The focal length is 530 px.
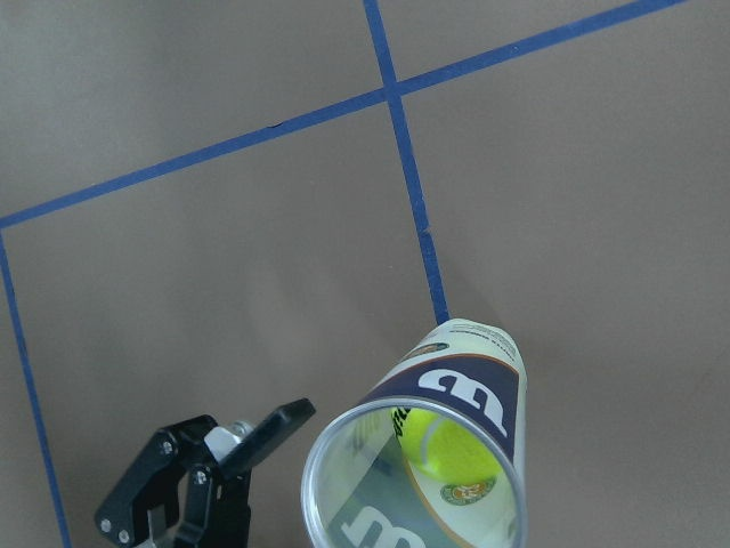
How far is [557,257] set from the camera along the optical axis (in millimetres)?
351

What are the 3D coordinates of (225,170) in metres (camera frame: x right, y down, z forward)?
(-0.112, -0.081, 0.421)

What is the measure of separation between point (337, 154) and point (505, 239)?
138mm

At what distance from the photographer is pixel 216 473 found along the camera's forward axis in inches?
7.80

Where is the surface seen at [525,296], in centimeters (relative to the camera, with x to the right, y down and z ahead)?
(10.9, 1.6, 35.8)

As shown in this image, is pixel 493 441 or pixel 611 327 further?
pixel 611 327

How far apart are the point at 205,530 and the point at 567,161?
297 millimetres

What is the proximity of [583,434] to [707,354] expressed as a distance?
92mm

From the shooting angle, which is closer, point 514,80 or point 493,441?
point 493,441

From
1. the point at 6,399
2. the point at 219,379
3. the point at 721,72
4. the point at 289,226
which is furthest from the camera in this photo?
the point at 6,399

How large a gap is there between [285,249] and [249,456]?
0.755 feet

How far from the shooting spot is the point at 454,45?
362 mm

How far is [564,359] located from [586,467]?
0.244 feet

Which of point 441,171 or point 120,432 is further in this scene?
point 120,432

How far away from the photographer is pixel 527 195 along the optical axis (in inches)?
13.94

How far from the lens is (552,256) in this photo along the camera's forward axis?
35.2 cm

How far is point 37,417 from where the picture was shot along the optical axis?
1.629ft

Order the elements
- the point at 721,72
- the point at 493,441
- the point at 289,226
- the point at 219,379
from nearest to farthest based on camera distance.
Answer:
1. the point at 493,441
2. the point at 721,72
3. the point at 289,226
4. the point at 219,379

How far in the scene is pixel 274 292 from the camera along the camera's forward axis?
16.32 inches

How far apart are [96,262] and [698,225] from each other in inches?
18.35

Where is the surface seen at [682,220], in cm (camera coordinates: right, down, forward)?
(19.8, -3.2, 32.8)

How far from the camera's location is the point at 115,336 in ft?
1.52

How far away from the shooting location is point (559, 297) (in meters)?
0.35
